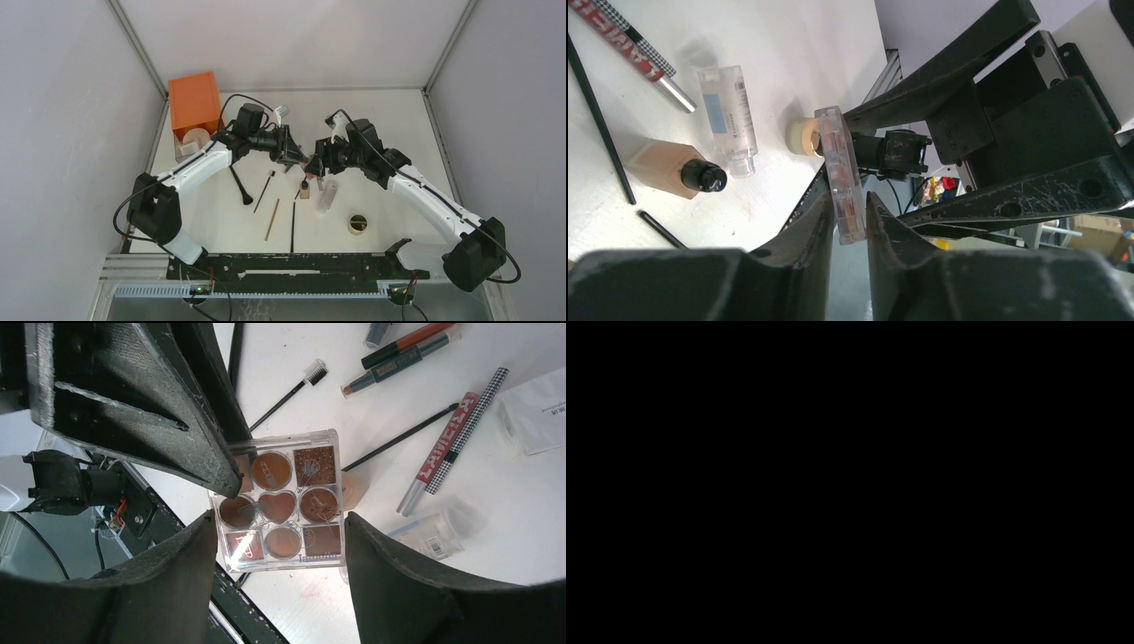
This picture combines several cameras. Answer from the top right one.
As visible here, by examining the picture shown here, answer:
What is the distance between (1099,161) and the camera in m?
0.119

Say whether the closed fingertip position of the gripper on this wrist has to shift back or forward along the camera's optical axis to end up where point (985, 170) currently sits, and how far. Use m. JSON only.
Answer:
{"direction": "forward", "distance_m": 0.029}

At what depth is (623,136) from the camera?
0.236 meters

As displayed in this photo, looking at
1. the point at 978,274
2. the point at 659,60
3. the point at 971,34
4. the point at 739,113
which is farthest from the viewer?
the point at 739,113

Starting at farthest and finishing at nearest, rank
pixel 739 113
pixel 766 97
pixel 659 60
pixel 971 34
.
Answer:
1. pixel 766 97
2. pixel 739 113
3. pixel 659 60
4. pixel 971 34

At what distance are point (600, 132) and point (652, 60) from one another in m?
0.070

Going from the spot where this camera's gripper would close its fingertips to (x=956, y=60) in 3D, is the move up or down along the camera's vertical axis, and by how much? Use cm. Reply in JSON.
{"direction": "up", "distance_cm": 7.4}

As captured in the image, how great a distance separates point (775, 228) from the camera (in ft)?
1.354

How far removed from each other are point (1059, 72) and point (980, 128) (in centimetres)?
4.8

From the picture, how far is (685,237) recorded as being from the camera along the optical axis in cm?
29.5

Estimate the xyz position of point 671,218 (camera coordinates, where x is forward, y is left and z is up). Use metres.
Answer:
(0.280, 0.178, -0.056)

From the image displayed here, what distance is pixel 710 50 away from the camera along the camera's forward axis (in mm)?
293

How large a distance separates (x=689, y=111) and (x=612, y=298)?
28.5 centimetres

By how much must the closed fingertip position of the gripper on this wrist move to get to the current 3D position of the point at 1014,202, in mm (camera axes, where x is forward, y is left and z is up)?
(-10, -81, -2)

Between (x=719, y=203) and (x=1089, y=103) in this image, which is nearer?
(x=1089, y=103)

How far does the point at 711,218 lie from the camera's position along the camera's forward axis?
0.319 meters

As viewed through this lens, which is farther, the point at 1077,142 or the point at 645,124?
the point at 645,124

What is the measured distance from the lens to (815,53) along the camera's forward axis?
0.445 meters

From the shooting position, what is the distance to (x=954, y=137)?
19.6 centimetres

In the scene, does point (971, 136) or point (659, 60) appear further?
point (659, 60)

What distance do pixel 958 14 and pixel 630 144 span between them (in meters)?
0.624

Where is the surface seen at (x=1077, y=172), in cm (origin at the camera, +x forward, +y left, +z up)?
(12.4, -9.8, -0.5)

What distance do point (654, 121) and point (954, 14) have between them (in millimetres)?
597

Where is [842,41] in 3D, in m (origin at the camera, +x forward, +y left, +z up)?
(0.506, 0.017, 0.212)

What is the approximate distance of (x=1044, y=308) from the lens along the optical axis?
0.030 meters

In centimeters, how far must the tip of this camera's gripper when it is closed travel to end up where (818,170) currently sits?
34.8

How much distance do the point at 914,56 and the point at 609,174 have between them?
2.163 feet
